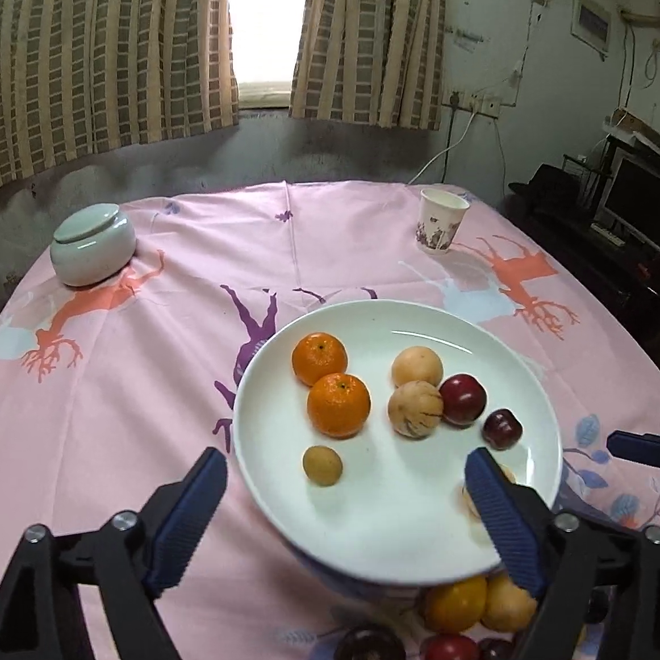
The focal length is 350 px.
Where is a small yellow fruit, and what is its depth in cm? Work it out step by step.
Position in the image: (321, 463)
Endpoints: (302, 466), (342, 466)
Size in pixels = 342 - 302 = 40 px
True size ≈ 2.7 cm
Distance from the camera = focal length * true size / size in pixels = 350 * 2.7 / 40 = 23.6 cm
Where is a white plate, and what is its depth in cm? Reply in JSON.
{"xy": [393, 522], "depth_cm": 21.5}
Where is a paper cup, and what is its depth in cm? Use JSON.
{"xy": [444, 209], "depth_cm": 43.1}
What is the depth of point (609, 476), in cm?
24.4
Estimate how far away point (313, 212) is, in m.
0.55
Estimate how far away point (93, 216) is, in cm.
36.2
